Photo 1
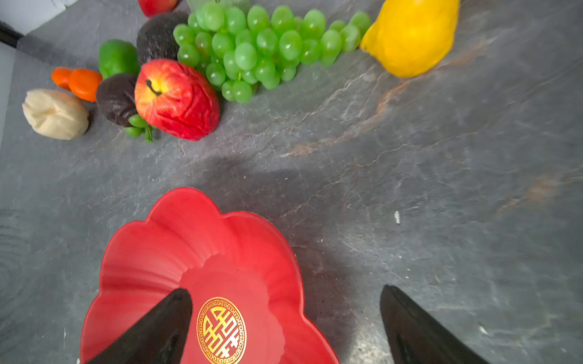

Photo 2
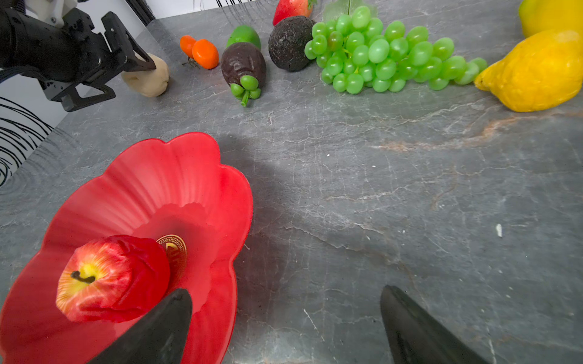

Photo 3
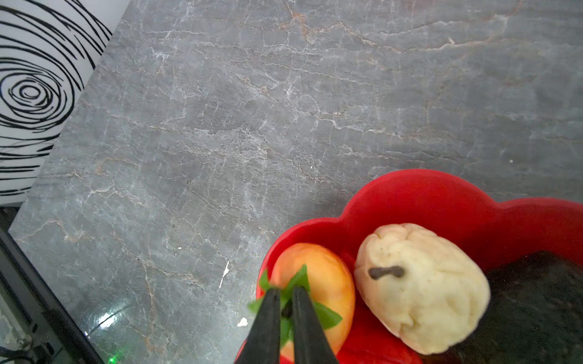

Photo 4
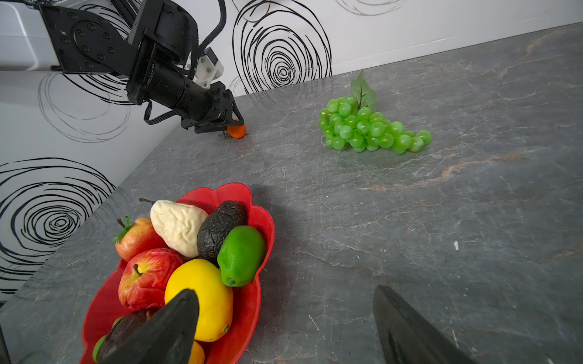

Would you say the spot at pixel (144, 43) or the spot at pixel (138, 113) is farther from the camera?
spot at pixel (138, 113)

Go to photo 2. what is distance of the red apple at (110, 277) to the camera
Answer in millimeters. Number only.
155

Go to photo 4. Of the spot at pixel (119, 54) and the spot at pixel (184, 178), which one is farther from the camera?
spot at pixel (184, 178)

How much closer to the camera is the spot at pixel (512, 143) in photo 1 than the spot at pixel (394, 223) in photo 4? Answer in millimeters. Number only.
89

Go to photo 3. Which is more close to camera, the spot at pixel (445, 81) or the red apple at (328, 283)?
red apple at (328, 283)

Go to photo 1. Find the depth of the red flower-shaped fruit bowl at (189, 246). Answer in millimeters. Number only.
212

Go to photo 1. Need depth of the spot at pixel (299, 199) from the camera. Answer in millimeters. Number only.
189

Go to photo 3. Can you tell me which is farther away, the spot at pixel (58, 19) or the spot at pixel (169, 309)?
spot at pixel (58, 19)

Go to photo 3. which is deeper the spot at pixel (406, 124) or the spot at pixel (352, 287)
spot at pixel (406, 124)

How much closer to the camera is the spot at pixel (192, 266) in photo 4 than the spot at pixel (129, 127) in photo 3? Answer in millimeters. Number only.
46

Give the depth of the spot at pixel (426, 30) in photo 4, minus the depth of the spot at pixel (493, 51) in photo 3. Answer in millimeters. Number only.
246

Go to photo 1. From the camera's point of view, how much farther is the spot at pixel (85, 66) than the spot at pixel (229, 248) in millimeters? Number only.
160

